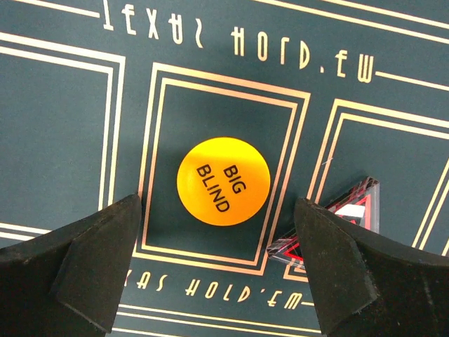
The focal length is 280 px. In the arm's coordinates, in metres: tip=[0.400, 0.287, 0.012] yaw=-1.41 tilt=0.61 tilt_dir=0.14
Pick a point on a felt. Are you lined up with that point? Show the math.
Felt: at (63, 126)
Spot straight below the gripper: (217, 202)
Offset right in the picture ~ -0.078 m
Offset up in the picture ~ 0.040 m
Picture right, in the arm's axes = (cos(yaw), sin(yaw)) = (cos(-1.41), sin(-1.41)) = (0.160, -0.987)
Picture up, in the arm's axes = (-sin(yaw), cos(yaw)) = (0.987, 0.160)
Move = offset right * picture right + offset up * picture up = -0.078 * (0.160, -0.987) + 0.040 * (0.987, 0.160) = (0.027, 0.083) m
Target = tip + move = (0.400, 0.287) + (0.027, 0.083) = (0.427, 0.370) m
Length of the move = sqrt(0.027**2 + 0.083**2) = 0.087 m
Lined up (within 0.02 m)? 0.087 >= 0.02, so no
